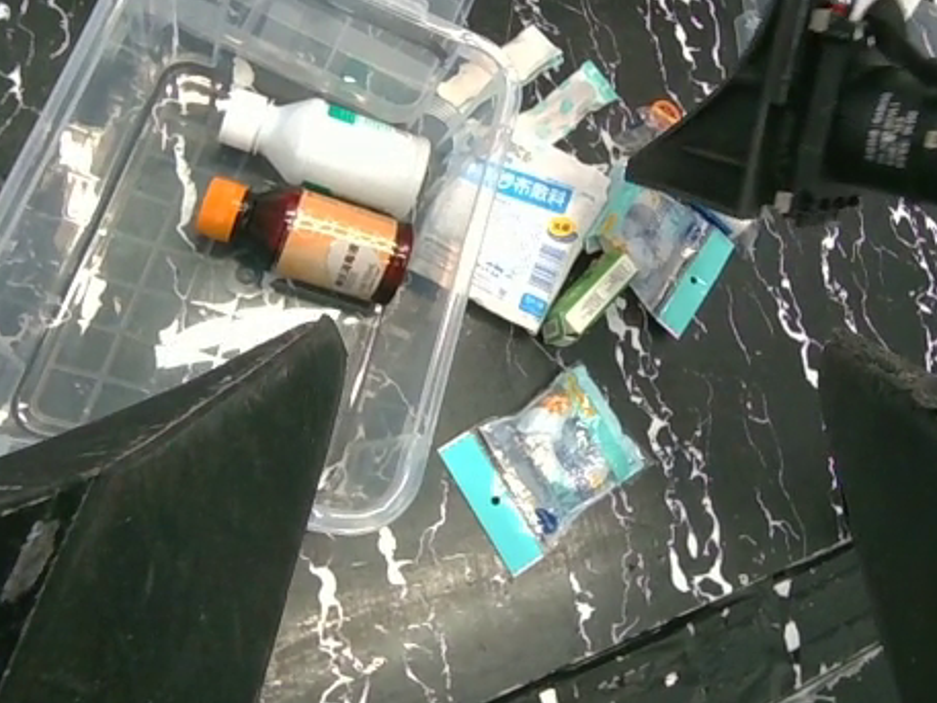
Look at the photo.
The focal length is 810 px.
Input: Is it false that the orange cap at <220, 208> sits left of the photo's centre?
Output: no
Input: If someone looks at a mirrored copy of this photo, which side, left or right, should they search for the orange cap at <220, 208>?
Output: right
